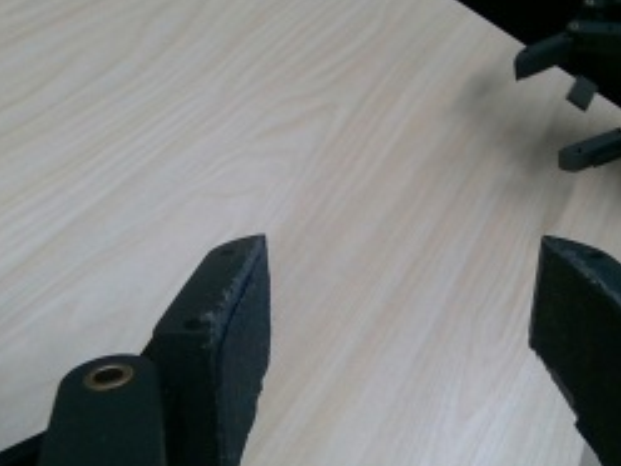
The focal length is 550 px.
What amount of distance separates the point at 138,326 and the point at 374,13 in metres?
0.33

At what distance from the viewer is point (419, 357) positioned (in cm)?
29.0

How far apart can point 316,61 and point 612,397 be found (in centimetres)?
36.5

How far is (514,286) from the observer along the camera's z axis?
0.34 meters

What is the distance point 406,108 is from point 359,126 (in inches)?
1.91

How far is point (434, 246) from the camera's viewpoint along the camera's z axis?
1.101 feet

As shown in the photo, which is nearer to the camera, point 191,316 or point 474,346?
point 191,316

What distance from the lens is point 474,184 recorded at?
0.38 m

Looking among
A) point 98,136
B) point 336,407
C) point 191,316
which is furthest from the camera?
point 98,136

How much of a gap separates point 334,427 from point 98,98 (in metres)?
0.23

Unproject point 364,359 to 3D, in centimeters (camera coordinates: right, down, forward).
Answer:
(2.8, 6.6, 28.1)

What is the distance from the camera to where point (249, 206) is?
31.6cm

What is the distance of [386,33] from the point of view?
1.467 feet

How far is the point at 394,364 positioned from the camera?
0.28 metres

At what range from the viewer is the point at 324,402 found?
0.863 ft

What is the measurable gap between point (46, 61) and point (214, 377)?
1.044ft

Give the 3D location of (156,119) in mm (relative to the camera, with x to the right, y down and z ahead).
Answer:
(-90, -67, 332)

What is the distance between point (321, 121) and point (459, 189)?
10.5 cm

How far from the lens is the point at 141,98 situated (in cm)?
33.7

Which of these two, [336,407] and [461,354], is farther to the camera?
[461,354]

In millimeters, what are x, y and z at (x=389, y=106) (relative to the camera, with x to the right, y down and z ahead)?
(58, -93, 397)

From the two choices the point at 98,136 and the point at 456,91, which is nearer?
the point at 98,136

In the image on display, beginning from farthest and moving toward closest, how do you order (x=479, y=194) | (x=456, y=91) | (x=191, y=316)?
(x=456, y=91) > (x=479, y=194) > (x=191, y=316)
